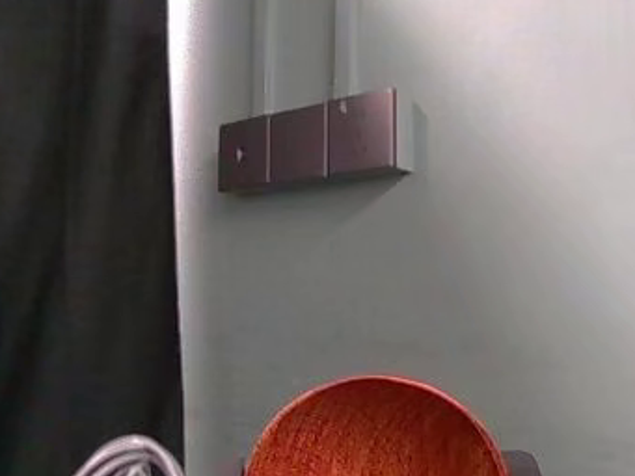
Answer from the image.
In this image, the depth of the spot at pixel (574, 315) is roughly 68.1 centimetres.
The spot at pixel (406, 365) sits 78.9 centimetres from the camera.
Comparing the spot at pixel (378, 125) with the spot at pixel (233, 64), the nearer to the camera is the spot at pixel (378, 125).
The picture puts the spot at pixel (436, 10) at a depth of 78.9 centimetres.
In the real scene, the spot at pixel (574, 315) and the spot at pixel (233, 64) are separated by 53.6 centimetres, point to point.
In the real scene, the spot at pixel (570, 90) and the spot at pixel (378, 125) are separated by 19.7 centimetres, point to point.
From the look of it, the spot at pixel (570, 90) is 69.5 centimetres from the camera.
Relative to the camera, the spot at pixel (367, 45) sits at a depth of 84.1 centimetres.
